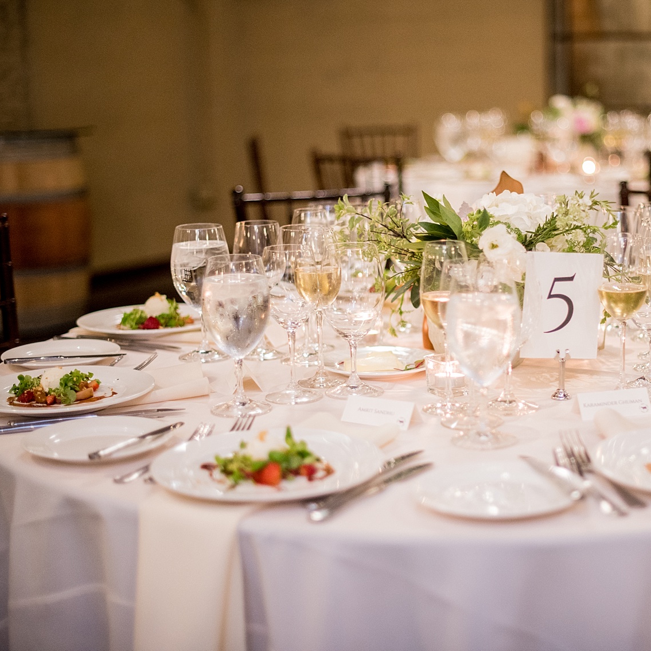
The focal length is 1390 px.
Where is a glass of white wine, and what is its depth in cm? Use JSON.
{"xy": [438, 302], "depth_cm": 161.8}
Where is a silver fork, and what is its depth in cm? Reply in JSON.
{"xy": [147, 467], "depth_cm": 149.7}
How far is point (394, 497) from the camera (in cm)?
141.9
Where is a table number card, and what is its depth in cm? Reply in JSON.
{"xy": [563, 304], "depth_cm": 176.0}
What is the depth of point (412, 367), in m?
1.844
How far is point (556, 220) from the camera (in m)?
1.811
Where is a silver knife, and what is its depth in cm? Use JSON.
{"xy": [62, 419], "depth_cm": 165.6}
